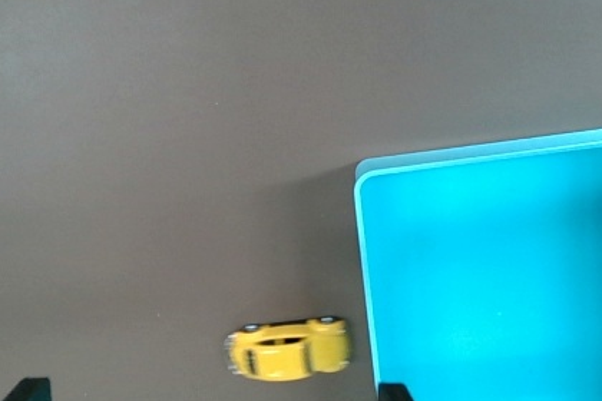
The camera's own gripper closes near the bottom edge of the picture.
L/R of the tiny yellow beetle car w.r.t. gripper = right
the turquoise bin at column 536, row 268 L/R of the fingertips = right
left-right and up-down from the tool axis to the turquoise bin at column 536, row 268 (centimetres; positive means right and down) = (26, 4)
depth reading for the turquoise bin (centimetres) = 48
